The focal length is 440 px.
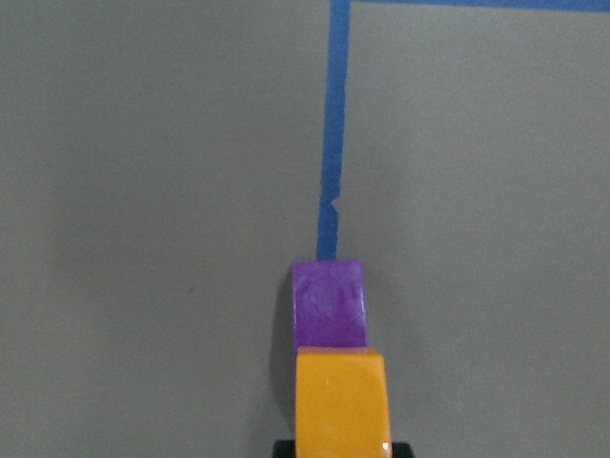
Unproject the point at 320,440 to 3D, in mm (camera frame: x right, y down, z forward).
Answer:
(5, 70, 145)

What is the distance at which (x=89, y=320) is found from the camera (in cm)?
21.6

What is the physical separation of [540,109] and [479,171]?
42 mm

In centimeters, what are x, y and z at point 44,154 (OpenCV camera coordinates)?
(-12.9, -3.6, 21.7)

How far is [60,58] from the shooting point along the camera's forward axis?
218 mm

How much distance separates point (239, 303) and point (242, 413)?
5.3 centimetres

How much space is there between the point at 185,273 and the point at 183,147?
6.2 centimetres

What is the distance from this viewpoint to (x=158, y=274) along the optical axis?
216 mm

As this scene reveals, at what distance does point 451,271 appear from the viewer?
214 millimetres

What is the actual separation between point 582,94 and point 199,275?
8.13 inches

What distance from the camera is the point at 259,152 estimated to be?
8.49 inches

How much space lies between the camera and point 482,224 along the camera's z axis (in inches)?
8.44

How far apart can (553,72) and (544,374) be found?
0.147 meters

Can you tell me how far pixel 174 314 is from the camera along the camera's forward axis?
216 mm

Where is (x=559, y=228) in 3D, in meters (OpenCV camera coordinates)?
(0.123, 0.000, 0.214)

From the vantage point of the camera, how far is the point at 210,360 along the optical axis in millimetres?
215

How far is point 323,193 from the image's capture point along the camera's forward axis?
8.47 inches

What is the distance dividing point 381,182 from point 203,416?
14.4cm
